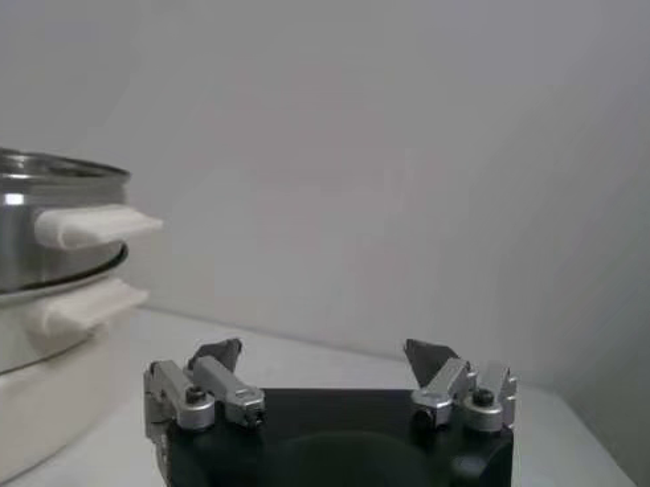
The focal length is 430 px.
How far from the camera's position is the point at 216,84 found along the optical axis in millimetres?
586

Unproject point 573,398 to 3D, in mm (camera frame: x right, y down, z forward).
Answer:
(329, 206, 587)

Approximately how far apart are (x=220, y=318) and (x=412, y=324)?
10.97 inches

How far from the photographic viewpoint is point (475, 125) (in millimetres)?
541

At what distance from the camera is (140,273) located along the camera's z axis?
64.9 cm

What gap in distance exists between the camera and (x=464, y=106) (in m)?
0.540

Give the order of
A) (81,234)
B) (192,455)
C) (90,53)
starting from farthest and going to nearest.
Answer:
(90,53) > (81,234) > (192,455)

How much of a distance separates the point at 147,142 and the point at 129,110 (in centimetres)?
5.3

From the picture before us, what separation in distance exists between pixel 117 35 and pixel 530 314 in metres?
0.682

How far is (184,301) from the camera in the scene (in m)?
0.645

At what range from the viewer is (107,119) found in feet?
2.032

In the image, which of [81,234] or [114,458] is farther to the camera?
[114,458]

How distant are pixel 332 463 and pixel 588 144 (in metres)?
0.537

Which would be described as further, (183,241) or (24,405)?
(183,241)

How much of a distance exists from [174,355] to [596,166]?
1.818ft

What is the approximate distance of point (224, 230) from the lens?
24.30 inches

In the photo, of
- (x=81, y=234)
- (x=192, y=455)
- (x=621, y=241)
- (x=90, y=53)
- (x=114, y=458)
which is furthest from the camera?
(x=90, y=53)

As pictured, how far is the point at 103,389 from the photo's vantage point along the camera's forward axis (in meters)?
0.375

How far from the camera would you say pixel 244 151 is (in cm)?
59.5

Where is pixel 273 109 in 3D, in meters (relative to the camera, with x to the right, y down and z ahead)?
(-0.070, -0.180, 0.579)

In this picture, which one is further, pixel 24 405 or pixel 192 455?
pixel 24 405

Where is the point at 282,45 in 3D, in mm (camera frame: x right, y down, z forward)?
(-56, -259, 564)

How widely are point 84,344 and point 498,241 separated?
1.569 ft
